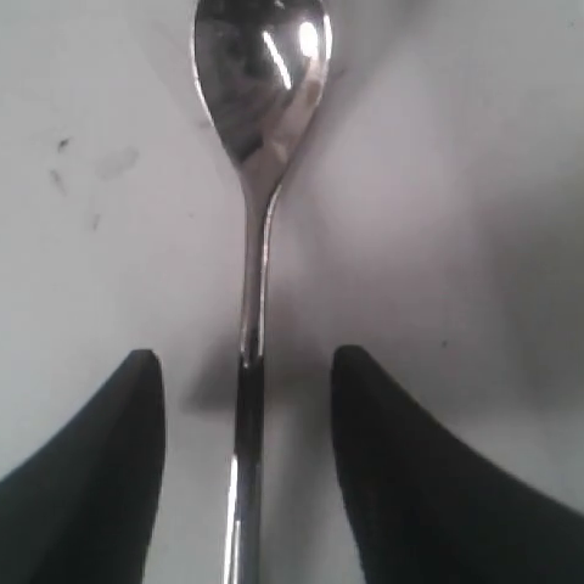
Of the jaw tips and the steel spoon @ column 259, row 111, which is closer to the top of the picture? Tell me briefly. The steel spoon @ column 259, row 111 is closer to the top edge than the jaw tips.
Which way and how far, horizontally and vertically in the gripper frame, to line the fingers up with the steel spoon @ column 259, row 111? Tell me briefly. The gripper should go 0.2 cm right and 6.0 cm up.
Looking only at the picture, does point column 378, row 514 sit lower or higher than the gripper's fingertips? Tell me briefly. In the picture, point column 378, row 514 appears lower than the gripper's fingertips.
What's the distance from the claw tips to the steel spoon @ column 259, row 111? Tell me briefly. 6.8 cm in a straight line.
